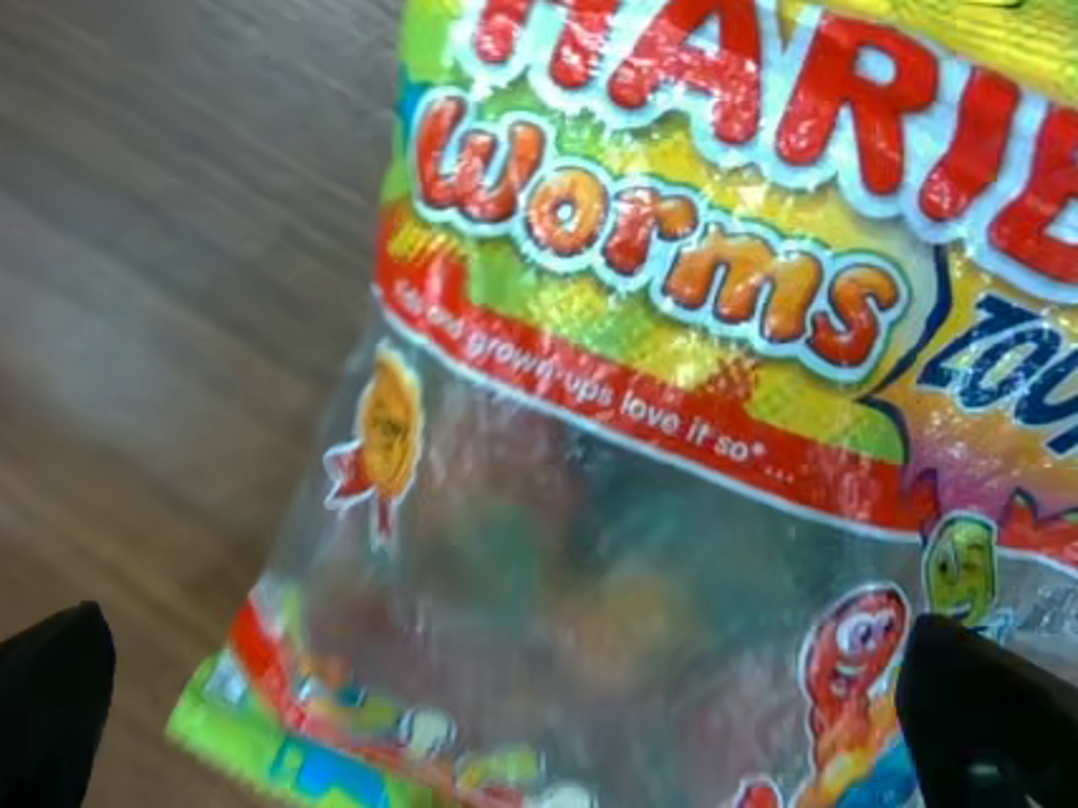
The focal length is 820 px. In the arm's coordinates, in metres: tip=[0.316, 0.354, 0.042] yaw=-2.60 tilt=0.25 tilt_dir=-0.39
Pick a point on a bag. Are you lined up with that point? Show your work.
Bag: pixel (766, 354)
Where the gripper would land: (525, 569)
Error right in the picture ~ 0.029 m
Error up in the picture ~ 0.033 m
Picture right, in the arm's axes = (cos(yaw), sin(yaw)) = (cos(-2.60), sin(-2.60)) = (-0.857, -0.516)
Picture up, in the arm's axes = (-sin(yaw), cos(yaw)) = (0.516, -0.857)
Move = error right * picture right + error up * picture up = 0.029 * (-0.857, -0.516) + 0.033 * (0.516, -0.857) = (-0.008, -0.043) m
Goal = tip + move = (0.316, 0.354) + (-0.008, -0.043) = (0.308, 0.311) m
Distance to move = sqrt((-0.008)**2 + (-0.043)**2) = 0.044 m
Lined up (within 0.02 m)? 0.044 >= 0.02, so no
